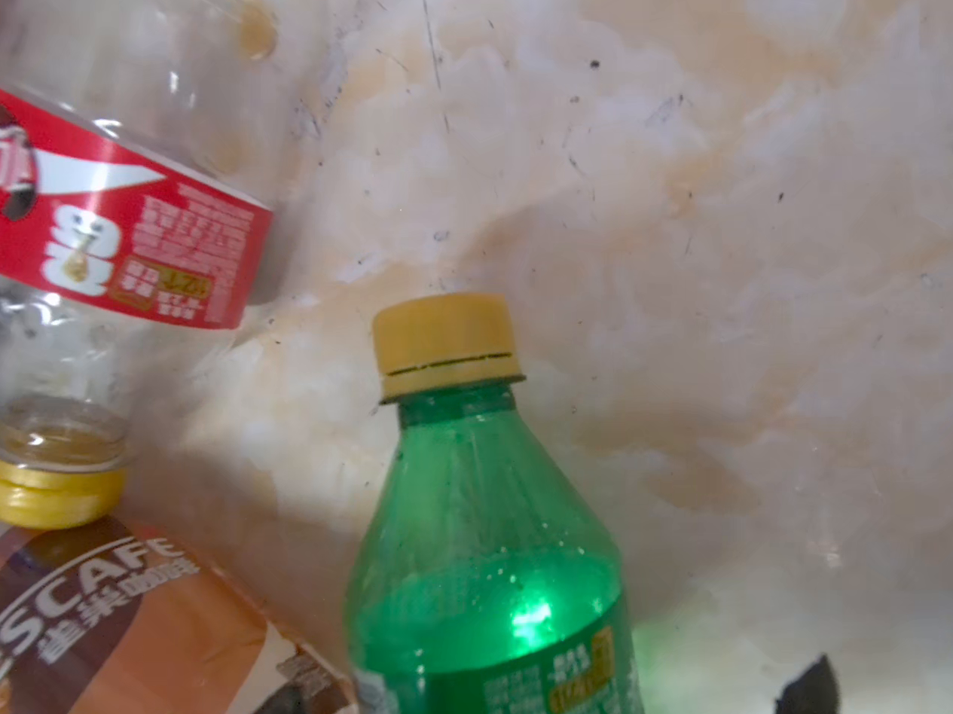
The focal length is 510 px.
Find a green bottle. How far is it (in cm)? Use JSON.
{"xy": [501, 710], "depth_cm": 9.2}
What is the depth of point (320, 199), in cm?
15.0
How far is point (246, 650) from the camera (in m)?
0.129
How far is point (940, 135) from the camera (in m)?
0.120
